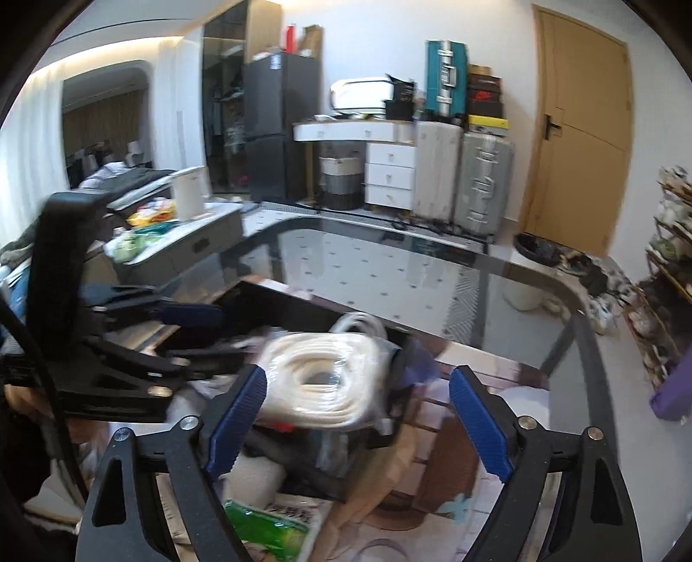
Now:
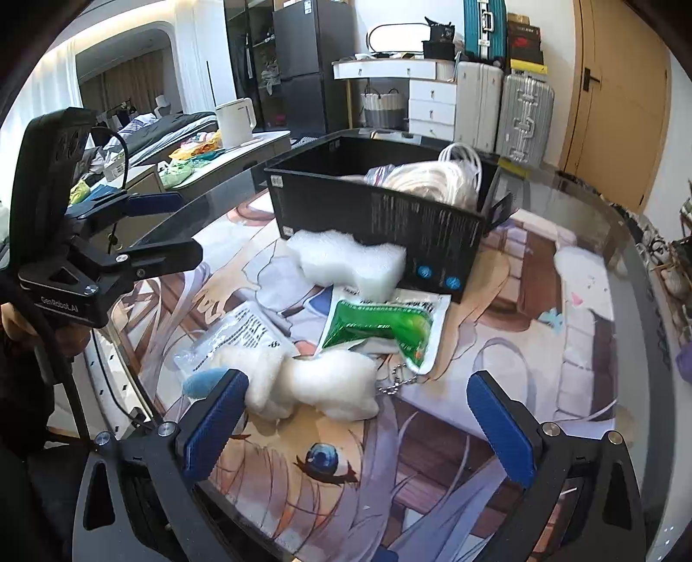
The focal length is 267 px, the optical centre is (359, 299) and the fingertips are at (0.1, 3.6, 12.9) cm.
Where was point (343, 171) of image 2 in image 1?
[242, 324]
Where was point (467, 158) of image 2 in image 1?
[365, 332]
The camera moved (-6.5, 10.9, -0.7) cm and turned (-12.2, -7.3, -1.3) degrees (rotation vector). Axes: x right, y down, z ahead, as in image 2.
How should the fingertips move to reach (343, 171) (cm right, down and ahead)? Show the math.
In image 1: (242, 324)
Lens distortion: too large to triangulate
Depth ≈ 28.0 cm
Right of the camera ≈ -1.8 cm
Down from the camera ≈ -14.7 cm
Offset = (right, down, depth) - fingertips = (-1.8, -14.7, 28.0) - (0.1, 3.6, 12.9) = (-1.9, -18.3, 15.1) cm
Between the fingers? no
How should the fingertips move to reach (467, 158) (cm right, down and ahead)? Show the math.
In image 1: (365, 332)
Lens distortion: too large to triangulate
Depth ≈ 19.6 cm
Right of the camera ≈ 9.5 cm
Down from the camera ≈ -12.4 cm
Offset = (right, down, depth) - fingertips = (9.5, -12.4, 19.6) - (0.1, 3.6, 12.9) = (9.4, -16.0, 6.7) cm
Between the fingers? no
